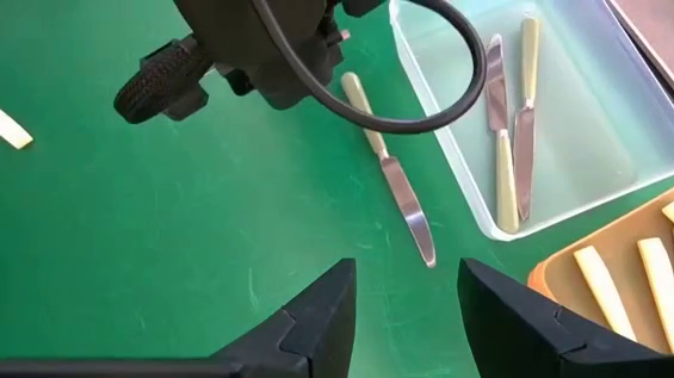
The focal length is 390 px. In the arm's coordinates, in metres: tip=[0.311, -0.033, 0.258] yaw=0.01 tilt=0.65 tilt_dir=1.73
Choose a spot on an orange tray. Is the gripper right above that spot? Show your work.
Orange tray: pixel (641, 280)
Spot straight below the gripper: (419, 312)
Offset right in the image ≈ 0.203 m
Offset up in the image ≈ 0.028 m
Image right, in the arm's axes = (cos(yaw), sin(yaw)) = (cos(0.01), sin(0.01)) = (1.000, 0.010)
Image up, in the arm's axes = (-sin(yaw), cos(yaw)) = (-0.010, 1.000)
Move = offset right · image right + offset up · image up = 0.203 · (1.000, 0.010) + 0.028 · (-0.010, 1.000) = (0.203, 0.030) m
New position = tip + move = (0.311, -0.033) + (0.203, 0.030) = (0.514, -0.003) m
Distance to move = √(0.203² + 0.030²) = 0.205 m
Lined up (within 0.02 m)? 0.205 ≥ 0.02, so no
